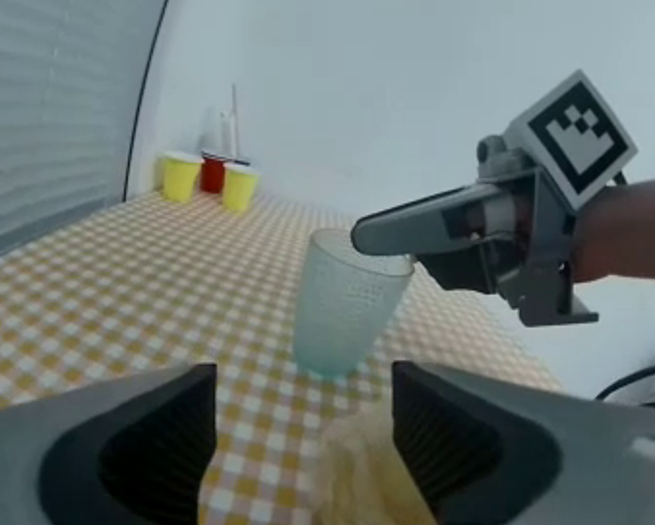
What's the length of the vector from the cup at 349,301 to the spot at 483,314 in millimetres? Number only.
329
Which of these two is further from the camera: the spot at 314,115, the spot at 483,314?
spot at 314,115
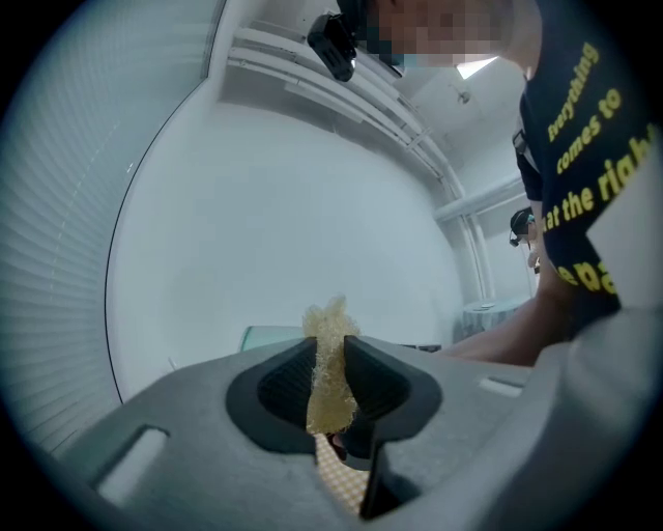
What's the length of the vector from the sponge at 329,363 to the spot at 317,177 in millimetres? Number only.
1122
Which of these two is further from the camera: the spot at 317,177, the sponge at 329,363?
spot at 317,177
